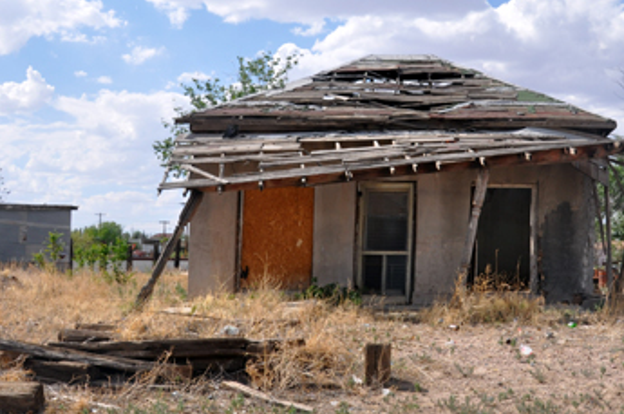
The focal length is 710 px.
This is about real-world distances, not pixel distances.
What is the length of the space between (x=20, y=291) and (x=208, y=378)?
616cm

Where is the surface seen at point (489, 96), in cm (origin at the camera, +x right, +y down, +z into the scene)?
(362, -226, 1419)

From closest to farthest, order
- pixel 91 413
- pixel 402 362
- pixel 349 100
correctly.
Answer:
1. pixel 91 413
2. pixel 402 362
3. pixel 349 100

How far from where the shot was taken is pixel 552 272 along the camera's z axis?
12.5 metres

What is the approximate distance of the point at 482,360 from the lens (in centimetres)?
774

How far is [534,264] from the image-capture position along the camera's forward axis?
12.0 metres

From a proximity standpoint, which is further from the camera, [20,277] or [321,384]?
[20,277]

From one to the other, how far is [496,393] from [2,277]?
11.2m

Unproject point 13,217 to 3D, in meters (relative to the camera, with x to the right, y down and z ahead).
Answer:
(-9.26, 0.33, 23.43)

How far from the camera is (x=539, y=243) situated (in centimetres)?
1236

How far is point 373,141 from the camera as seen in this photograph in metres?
12.1

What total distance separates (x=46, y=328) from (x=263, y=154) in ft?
13.8

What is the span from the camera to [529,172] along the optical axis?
1236 cm

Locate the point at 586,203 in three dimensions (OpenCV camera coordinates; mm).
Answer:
(5040, -67, 12562)

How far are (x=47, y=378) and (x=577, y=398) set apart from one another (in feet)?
16.3

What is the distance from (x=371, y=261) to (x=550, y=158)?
356cm

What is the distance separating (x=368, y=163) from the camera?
1045 cm

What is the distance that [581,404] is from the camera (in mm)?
6206

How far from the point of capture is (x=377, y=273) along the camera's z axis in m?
12.3

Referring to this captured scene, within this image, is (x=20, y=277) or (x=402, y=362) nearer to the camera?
(x=402, y=362)

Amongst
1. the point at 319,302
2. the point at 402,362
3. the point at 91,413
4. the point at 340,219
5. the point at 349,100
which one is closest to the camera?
the point at 91,413

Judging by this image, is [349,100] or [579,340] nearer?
[579,340]

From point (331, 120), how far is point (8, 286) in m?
6.49
